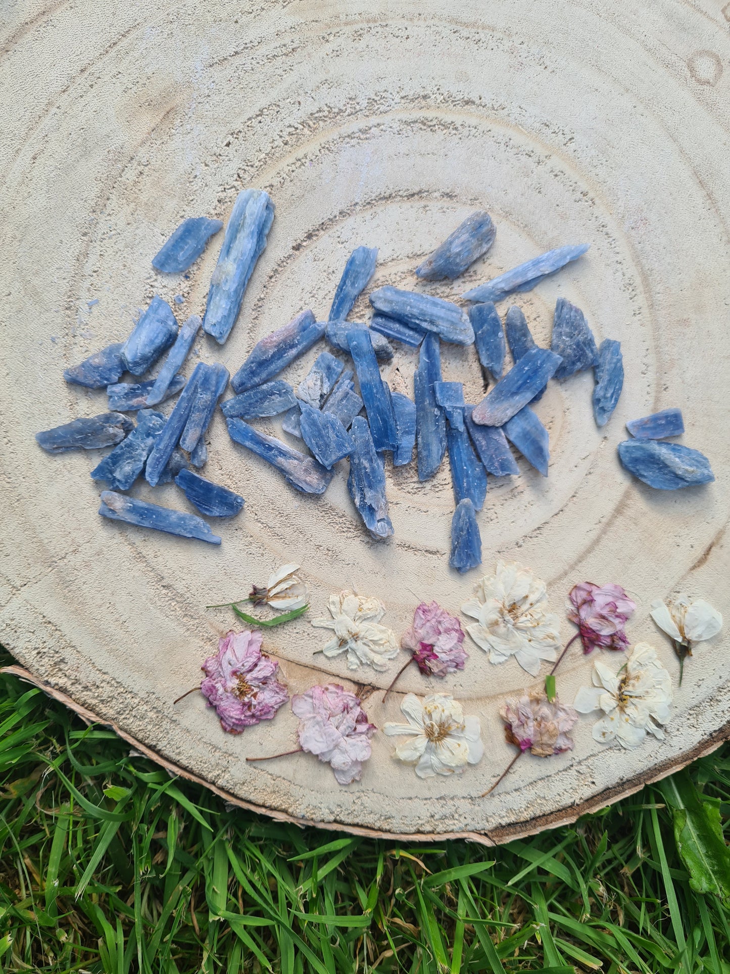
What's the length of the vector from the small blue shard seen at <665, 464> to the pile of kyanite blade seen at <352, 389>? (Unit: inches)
3.8
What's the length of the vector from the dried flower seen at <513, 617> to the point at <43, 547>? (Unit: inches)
5.5
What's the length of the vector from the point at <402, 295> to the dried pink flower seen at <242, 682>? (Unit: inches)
4.9
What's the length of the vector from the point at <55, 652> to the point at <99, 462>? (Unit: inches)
2.2
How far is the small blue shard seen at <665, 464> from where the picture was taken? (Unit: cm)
20.4
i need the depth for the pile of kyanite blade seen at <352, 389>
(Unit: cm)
21.1
